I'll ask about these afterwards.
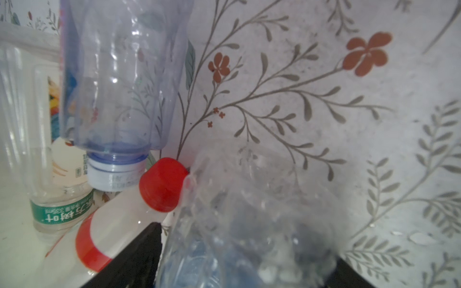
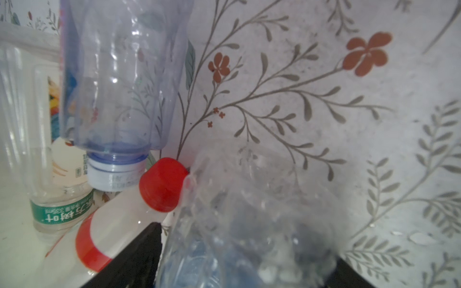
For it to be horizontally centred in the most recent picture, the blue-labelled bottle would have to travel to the right.
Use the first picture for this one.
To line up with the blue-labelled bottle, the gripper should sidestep left.
